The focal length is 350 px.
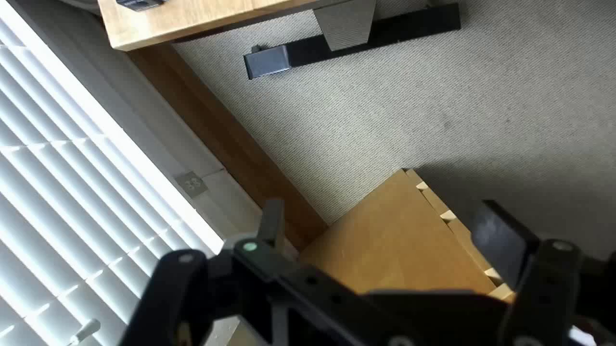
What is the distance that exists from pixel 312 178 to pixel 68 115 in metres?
0.755

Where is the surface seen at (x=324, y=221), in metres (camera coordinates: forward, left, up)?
(1.257, -0.051, -0.169)

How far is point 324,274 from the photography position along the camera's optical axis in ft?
0.311

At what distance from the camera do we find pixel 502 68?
107.7cm

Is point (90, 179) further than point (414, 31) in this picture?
No

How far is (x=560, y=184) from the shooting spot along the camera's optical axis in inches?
44.56

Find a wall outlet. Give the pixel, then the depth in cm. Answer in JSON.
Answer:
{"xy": [190, 184], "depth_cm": 97.8}

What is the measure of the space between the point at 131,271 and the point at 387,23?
924mm

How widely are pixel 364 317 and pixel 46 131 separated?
675mm

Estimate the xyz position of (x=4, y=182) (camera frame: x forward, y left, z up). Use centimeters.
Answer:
(46.5, 40.2, -1.1)

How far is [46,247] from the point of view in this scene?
454mm

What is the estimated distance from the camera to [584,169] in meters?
1.113

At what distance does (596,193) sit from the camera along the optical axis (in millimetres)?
1125

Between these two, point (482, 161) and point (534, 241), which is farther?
point (482, 161)

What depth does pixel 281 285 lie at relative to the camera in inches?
3.53

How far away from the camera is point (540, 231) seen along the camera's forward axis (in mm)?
1175

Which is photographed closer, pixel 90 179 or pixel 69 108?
pixel 90 179

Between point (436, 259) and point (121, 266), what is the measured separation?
502 millimetres
